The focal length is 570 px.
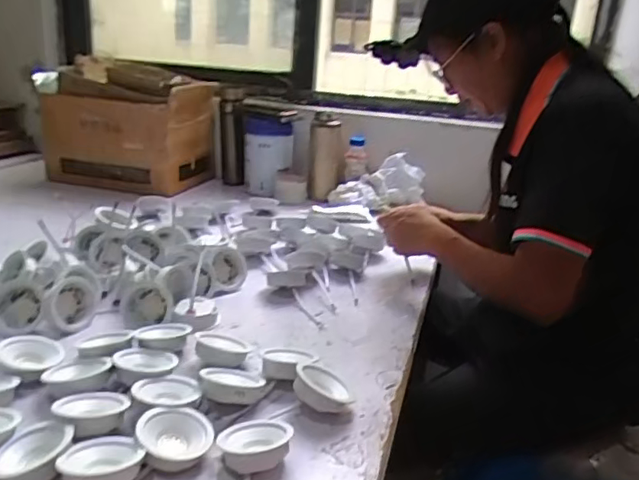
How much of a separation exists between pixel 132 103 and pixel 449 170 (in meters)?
0.809

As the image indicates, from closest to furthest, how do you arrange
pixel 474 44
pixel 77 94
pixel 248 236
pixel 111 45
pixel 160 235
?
1. pixel 474 44
2. pixel 160 235
3. pixel 248 236
4. pixel 77 94
5. pixel 111 45

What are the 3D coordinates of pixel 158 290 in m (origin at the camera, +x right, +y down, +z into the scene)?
(-0.226, 0.070, 0.798)

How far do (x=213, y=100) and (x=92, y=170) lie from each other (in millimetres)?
388

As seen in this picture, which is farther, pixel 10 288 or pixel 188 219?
pixel 188 219

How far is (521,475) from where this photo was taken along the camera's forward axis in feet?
2.995

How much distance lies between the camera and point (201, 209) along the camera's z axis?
1.247 metres

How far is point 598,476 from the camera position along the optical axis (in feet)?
2.879

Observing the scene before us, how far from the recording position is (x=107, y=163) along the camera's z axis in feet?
4.935

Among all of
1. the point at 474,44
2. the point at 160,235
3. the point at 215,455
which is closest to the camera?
the point at 215,455

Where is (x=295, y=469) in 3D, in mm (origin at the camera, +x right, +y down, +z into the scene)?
(-23, 220, 545)

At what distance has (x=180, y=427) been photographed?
22.46 inches

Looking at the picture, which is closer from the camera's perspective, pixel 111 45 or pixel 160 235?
pixel 160 235

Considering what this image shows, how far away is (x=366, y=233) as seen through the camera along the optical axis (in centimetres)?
117.8

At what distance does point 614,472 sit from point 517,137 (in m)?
0.535

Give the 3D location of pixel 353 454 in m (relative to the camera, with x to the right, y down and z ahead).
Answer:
(0.034, 0.216, 0.572)

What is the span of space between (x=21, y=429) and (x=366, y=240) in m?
0.750

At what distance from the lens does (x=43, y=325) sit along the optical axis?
788 millimetres

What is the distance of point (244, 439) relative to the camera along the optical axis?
563 millimetres

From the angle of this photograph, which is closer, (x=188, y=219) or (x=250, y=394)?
(x=250, y=394)

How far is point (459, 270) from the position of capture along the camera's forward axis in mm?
819

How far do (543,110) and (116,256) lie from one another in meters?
0.737

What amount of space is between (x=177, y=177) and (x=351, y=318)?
880 millimetres
